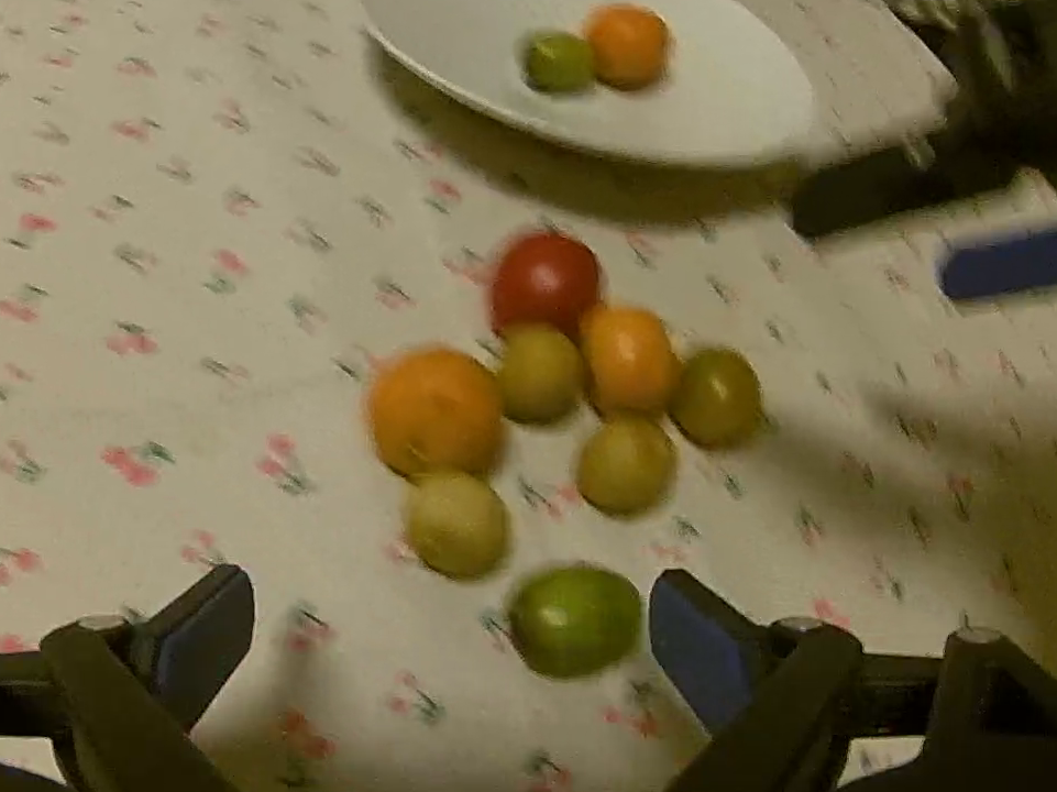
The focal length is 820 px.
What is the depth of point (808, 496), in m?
0.242
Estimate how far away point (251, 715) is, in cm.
17.7
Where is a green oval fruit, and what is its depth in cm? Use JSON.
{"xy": [558, 58], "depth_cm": 33.6}
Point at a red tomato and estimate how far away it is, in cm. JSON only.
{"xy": [546, 277], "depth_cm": 24.6}
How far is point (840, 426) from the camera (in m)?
0.262
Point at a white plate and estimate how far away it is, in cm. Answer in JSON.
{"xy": [453, 3], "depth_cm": 35.9}
